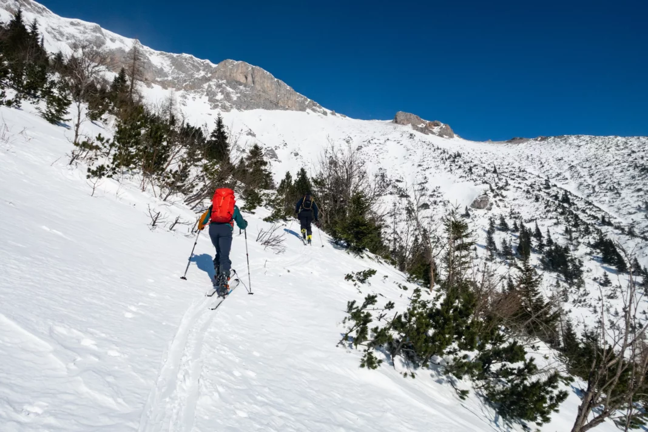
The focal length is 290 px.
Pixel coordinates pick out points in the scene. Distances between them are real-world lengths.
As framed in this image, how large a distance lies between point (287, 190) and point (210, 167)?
35.3 ft

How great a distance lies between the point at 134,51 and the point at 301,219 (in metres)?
29.3

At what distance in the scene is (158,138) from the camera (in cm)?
1123

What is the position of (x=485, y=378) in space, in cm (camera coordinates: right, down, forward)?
(295, 296, 538)

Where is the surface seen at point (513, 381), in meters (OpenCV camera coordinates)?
(3.32, 2.92, 5.18)

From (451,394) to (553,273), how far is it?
85526 mm

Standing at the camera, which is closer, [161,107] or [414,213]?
[414,213]

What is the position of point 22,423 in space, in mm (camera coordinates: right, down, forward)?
(-1649, 1135, 1608)

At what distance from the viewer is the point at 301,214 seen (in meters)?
12.3

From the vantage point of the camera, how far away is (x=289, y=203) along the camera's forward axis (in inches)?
805

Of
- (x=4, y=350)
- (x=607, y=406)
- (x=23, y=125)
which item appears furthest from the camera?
(x=23, y=125)

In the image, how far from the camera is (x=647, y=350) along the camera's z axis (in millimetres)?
3768

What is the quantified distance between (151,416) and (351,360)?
292 cm

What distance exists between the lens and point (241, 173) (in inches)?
594

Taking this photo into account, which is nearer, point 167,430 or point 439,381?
point 167,430

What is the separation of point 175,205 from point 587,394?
11868 millimetres

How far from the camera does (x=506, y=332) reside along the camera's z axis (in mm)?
8102

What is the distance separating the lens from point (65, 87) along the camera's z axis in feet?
52.5

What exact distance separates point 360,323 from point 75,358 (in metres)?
3.83

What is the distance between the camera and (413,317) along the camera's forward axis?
5.84 metres

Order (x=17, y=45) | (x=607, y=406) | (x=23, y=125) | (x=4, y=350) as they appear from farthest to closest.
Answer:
(x=17, y=45) → (x=23, y=125) → (x=607, y=406) → (x=4, y=350)

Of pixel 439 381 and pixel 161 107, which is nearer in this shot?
pixel 439 381

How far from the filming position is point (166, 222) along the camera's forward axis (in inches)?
324
